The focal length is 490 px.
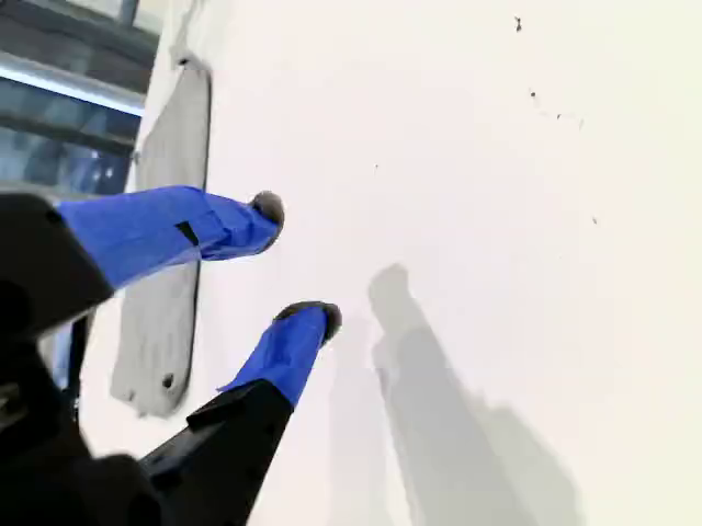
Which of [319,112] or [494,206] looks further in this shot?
[319,112]

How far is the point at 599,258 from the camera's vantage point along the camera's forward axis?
0.10m

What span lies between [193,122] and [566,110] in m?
0.36

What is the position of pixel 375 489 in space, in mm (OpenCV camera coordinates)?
(6, 70, 153)

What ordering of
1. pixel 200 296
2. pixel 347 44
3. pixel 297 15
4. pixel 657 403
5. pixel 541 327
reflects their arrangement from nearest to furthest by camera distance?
1. pixel 657 403
2. pixel 541 327
3. pixel 347 44
4. pixel 297 15
5. pixel 200 296

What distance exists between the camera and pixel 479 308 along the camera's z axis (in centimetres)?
12.8

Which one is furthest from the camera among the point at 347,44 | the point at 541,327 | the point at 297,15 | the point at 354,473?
the point at 297,15

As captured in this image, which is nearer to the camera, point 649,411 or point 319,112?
point 649,411

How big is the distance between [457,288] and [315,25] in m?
0.17

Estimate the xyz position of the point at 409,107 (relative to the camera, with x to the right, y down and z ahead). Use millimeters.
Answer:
(18, -52, 167)

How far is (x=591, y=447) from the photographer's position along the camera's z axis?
3.89 inches

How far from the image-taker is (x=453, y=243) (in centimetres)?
14.0

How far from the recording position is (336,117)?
0.698ft

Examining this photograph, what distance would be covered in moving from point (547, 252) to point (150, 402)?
0.36 m

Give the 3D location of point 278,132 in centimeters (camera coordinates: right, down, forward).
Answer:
(-4.2, -7.1, 26.8)

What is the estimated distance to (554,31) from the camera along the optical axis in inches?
4.78

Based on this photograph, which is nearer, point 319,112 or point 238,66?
point 319,112

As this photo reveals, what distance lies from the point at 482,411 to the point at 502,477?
15 mm

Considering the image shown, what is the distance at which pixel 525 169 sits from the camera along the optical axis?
12.2 cm

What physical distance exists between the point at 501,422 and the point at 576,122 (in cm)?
7.1

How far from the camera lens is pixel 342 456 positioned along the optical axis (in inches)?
6.71

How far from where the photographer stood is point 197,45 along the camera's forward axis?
0.46 m
